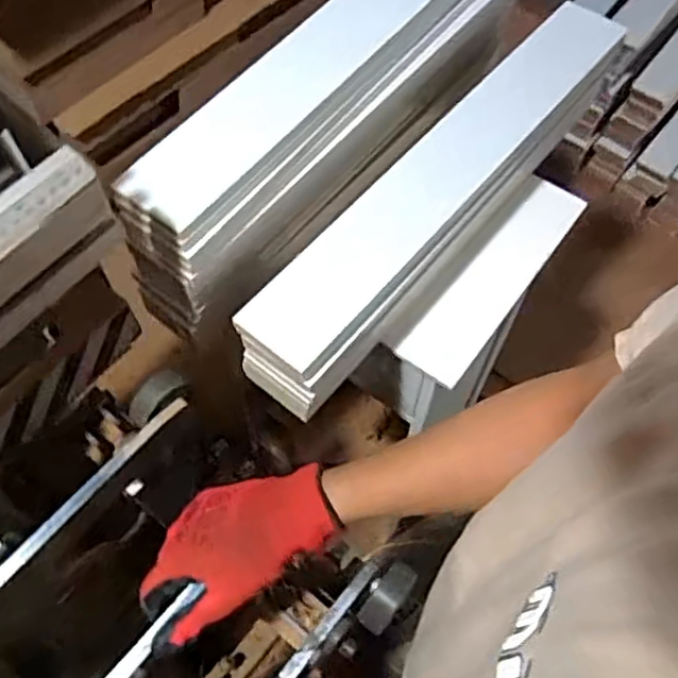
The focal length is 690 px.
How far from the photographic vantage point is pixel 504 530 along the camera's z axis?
416mm

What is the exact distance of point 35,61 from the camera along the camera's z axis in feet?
4.52

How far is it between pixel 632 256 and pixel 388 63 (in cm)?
115.8

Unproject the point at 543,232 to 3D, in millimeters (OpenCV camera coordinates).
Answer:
(233, -122, 784)

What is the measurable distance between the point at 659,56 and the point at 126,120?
1.20 m

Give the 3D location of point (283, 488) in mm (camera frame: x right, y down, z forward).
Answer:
(-43, 115, 533)

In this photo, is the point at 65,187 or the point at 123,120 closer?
the point at 65,187

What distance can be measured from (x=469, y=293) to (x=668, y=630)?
22.79 inches

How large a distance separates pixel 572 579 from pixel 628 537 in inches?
1.33

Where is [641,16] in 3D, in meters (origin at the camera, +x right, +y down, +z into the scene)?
(0.681, -0.726, 1.542)

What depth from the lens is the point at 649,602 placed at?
0.20m

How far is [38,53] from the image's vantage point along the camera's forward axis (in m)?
1.37

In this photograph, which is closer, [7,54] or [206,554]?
[206,554]

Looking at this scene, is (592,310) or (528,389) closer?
(528,389)

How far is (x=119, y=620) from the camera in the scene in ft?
2.65

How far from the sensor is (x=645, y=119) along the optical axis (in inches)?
61.69

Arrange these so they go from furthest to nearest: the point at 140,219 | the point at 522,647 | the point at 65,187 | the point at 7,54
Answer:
the point at 7,54, the point at 140,219, the point at 65,187, the point at 522,647

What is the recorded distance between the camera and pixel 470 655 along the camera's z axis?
0.34 m

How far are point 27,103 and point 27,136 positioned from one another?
8.0 cm

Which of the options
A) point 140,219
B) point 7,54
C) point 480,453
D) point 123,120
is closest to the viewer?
point 480,453

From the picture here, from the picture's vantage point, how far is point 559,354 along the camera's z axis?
1605 mm

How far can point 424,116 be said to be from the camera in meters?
0.80

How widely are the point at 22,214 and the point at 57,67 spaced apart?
3.882 feet
